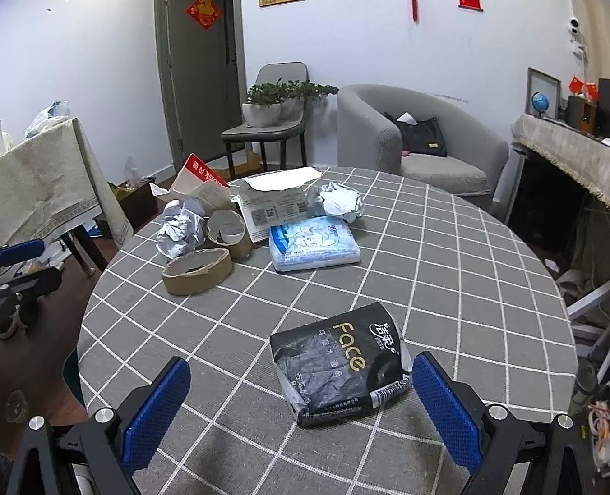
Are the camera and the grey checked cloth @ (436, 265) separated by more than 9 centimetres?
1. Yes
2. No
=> 1
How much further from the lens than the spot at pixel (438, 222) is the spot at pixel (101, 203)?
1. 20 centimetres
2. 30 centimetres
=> 2
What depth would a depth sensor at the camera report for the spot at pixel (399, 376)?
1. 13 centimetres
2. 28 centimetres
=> 1
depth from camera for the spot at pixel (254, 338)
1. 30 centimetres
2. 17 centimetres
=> 2
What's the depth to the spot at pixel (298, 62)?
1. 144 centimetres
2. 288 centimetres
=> 1
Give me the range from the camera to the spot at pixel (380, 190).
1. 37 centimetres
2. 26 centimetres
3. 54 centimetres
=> 1
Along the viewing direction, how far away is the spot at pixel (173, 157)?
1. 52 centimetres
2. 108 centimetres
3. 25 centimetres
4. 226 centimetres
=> 4
